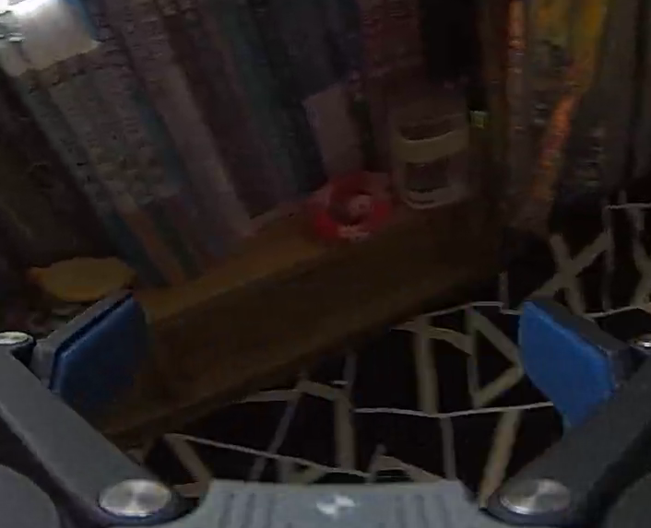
> Less than 100 millimetres from the camera: is that where the spot at (631, 460) is? Yes or no?
Yes
> Estimate, in the real 3D scene, the distance from the spot at (256, 463) to the spot at (511, 254). I need it in millimeters. Just the number.
217
> Which is nearer to the camera, would you say: the spot at (256, 463) or the spot at (511, 254)?
spot at (256, 463)
> For this image, is the spot at (241, 277) less than 700 millimetres away from the camera? Yes or no?
Yes
> What depth would a depth sensor at the camera report for the spot at (79, 52) in millimeters? Just the number.
312
> Give the depth of the spot at (425, 448) relative to the camera. I need it in millimeters. Just the number.
390
